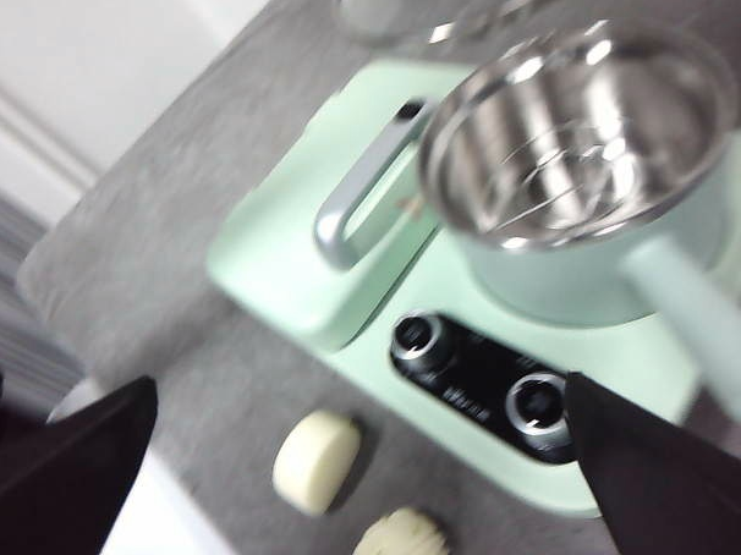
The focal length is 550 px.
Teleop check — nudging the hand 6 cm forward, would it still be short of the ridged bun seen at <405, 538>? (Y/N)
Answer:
Y.
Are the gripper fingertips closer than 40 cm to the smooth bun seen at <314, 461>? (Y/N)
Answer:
Y.
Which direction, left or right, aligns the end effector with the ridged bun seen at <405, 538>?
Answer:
Right.
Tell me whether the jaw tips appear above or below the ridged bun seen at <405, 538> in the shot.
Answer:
Above.
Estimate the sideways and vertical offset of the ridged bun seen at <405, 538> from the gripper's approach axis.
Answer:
Right: 2.6 cm / down: 19.4 cm.
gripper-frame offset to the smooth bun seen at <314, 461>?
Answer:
Left: 3.0 cm / down: 18.0 cm / forward: 18.3 cm.
